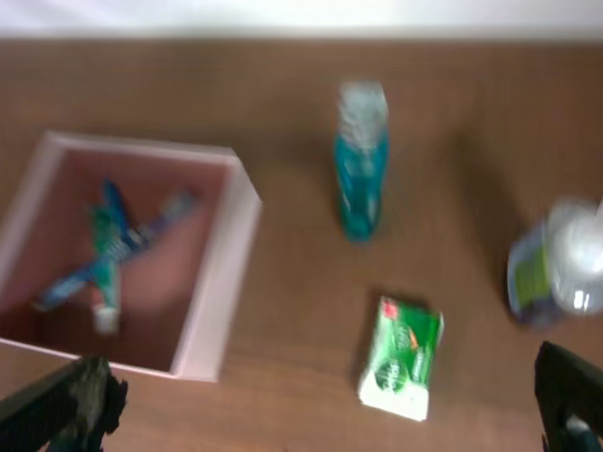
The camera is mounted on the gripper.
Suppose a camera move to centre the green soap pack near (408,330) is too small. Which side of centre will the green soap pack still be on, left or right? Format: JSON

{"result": "right"}

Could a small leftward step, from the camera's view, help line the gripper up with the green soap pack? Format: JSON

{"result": "no"}

